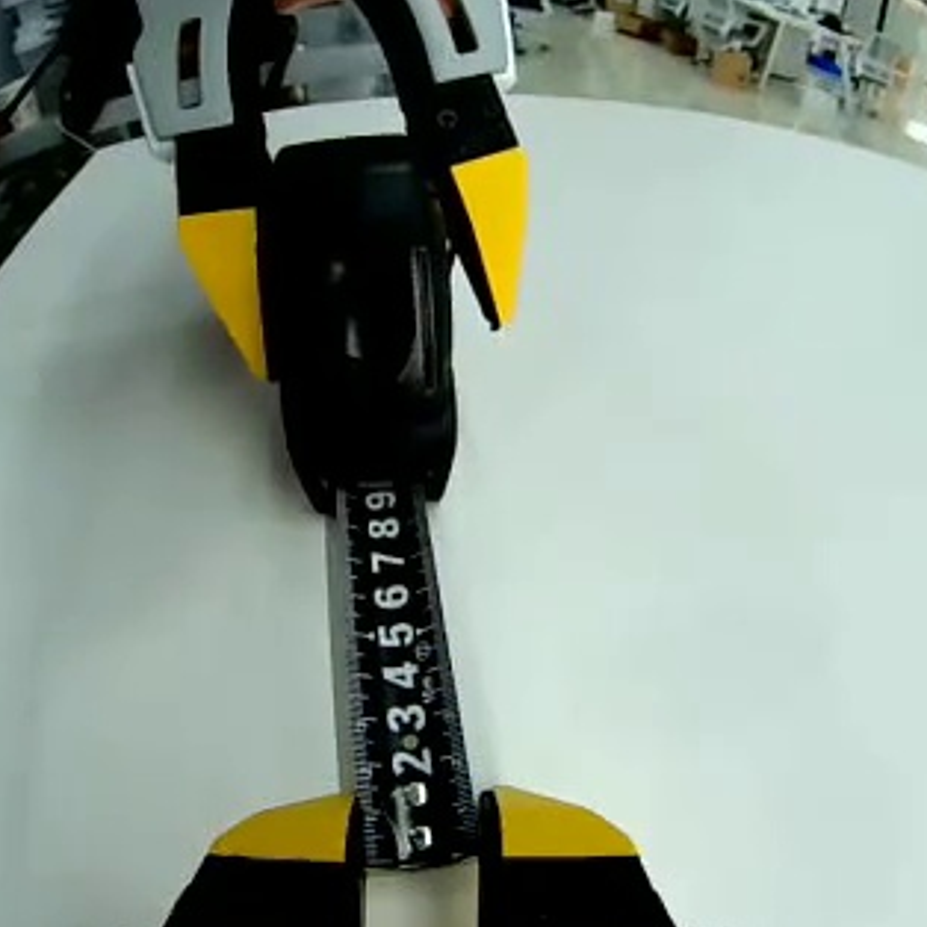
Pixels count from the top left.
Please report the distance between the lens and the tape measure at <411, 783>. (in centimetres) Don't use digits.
Twelve centimetres.
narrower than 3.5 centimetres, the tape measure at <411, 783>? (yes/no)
Yes.
